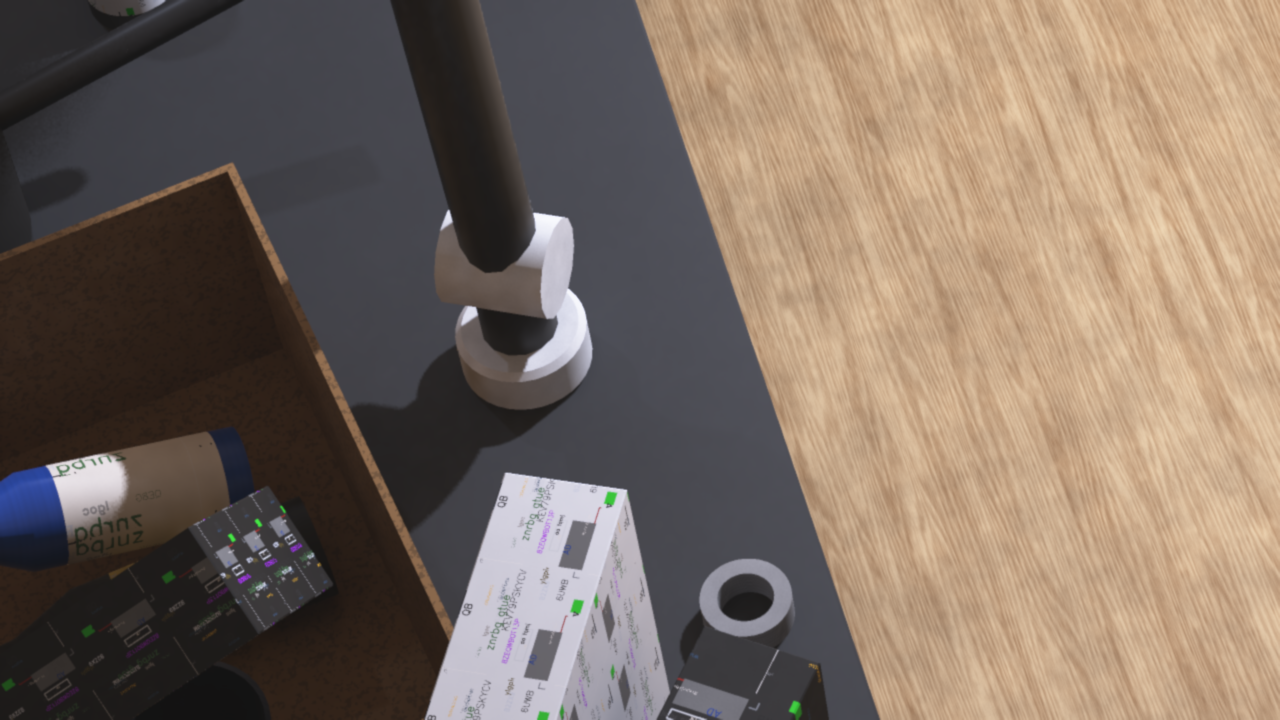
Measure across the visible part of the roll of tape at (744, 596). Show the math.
Real size ≈ 5.4 cm
Endpoints: (704, 583), (794, 613)
Size in pixels = √((794 − 704)² + (613 − 583)²) = 95 px
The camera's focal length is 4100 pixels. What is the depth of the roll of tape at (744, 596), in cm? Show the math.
Depth = focal length × real size / size in pixels = 4100 × 5.4 / 95 = 233.1 cm
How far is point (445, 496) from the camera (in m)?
2.368
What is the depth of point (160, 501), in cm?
229.4
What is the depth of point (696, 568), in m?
2.317
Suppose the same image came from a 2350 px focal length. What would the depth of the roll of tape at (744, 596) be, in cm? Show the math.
Depth = focal length × real size / size in pixels = 2350 × 5.4 / 95 = 133.6 cm
